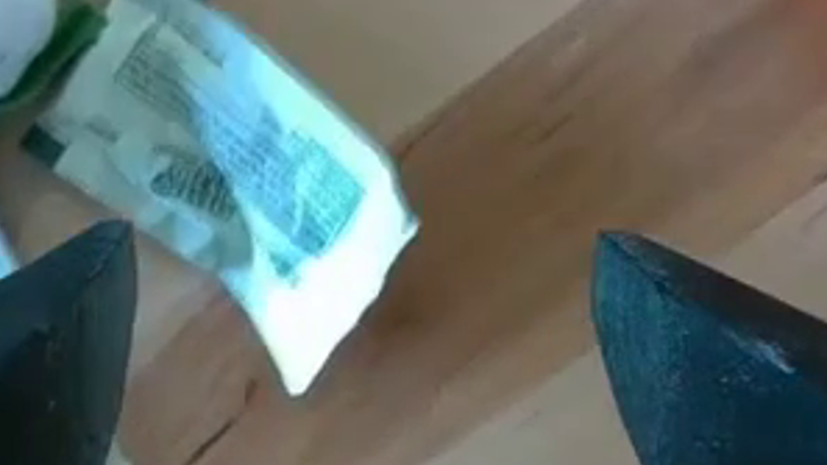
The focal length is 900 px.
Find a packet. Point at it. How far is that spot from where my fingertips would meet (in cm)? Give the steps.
Where the fingertips would meet: pixel (379, 277), depth: about 11.0 cm
Packet: pixel (193, 135), depth: about 13.8 cm
Ahead = object depth - fingertip depth = 13.8 - 11.0 = 2.8 cm
Right of the fingertips: about -2.6 cm
Down from the fingertips: about -1.7 cm
Distance = sqrt(ahead^2 + right^2 + down^2) = sqrt(2.8^2 + (-2.6)^2 + (-1.7)^2) = 4.2 cm
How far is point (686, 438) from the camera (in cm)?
8.7
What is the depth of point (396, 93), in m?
0.140
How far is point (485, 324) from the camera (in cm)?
14.0
